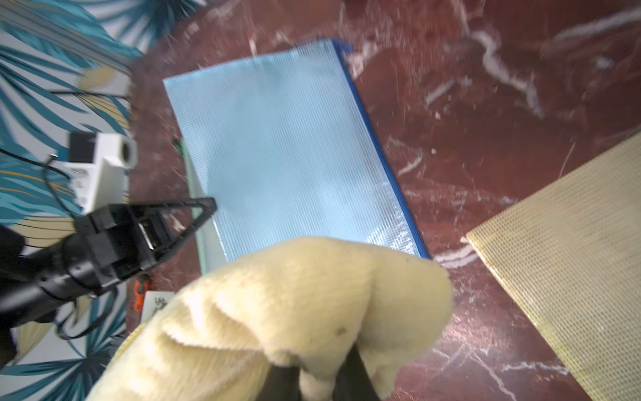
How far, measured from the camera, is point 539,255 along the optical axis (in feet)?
0.733

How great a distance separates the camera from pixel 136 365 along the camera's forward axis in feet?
0.281

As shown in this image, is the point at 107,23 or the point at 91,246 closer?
the point at 91,246

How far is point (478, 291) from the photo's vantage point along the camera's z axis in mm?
246

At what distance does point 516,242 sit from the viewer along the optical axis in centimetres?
23.2

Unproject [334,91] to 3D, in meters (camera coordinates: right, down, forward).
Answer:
(0.029, -0.152, 0.342)

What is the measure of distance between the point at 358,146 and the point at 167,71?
556mm

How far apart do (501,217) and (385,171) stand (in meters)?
0.132

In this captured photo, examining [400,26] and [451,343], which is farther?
[400,26]

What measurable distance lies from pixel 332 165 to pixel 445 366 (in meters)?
0.267

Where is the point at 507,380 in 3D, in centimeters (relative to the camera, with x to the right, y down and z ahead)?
(19.7, 17.3, 23.0)

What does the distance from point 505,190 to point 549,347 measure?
0.147 meters

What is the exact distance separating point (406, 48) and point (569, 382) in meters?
0.375

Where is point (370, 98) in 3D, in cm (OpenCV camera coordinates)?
(7.7, -13.0, 31.6)

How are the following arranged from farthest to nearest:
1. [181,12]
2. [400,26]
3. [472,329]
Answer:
1. [181,12]
2. [400,26]
3. [472,329]

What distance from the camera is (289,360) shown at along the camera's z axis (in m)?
0.065

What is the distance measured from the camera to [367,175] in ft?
1.017

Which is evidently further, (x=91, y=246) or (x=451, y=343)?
(x=451, y=343)

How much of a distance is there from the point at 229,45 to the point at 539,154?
534 mm

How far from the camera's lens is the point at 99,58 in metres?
0.653

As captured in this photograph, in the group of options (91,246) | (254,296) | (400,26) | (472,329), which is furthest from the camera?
(400,26)

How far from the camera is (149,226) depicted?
0.255 metres

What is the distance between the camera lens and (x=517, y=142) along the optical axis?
238 mm
